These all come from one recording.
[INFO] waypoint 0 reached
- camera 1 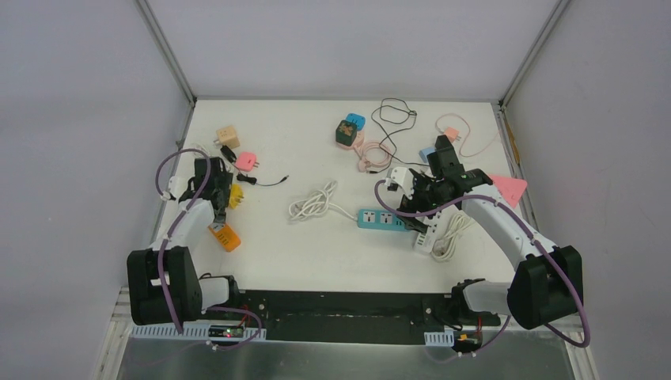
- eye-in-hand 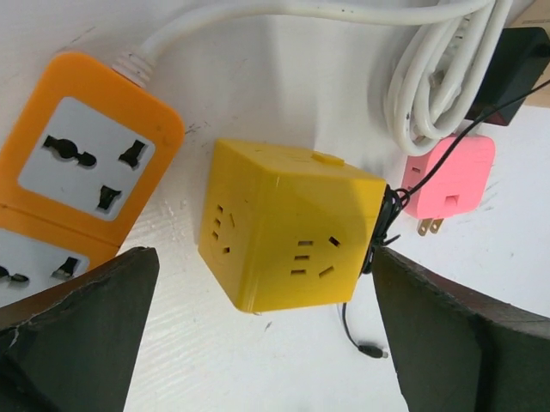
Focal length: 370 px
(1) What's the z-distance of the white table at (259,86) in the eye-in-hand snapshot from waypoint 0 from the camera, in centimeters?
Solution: Around 17 cm
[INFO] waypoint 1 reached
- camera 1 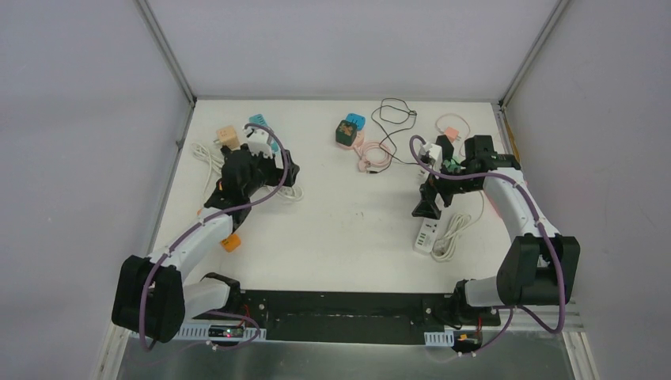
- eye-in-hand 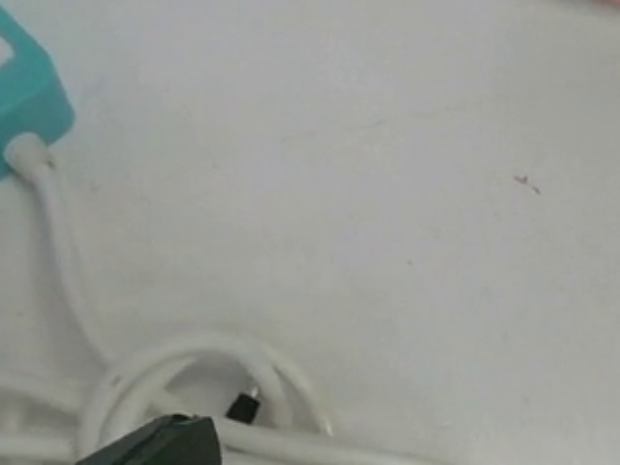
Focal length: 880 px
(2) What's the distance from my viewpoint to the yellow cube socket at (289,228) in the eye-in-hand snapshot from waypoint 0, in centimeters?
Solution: Around 14 cm
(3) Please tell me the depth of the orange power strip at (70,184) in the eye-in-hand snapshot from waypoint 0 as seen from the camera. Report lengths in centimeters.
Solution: Around 12 cm
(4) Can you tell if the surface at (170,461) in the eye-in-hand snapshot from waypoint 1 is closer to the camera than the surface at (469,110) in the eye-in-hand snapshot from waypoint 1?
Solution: Yes
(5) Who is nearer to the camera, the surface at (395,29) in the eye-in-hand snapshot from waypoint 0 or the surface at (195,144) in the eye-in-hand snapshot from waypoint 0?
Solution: The surface at (195,144) in the eye-in-hand snapshot from waypoint 0
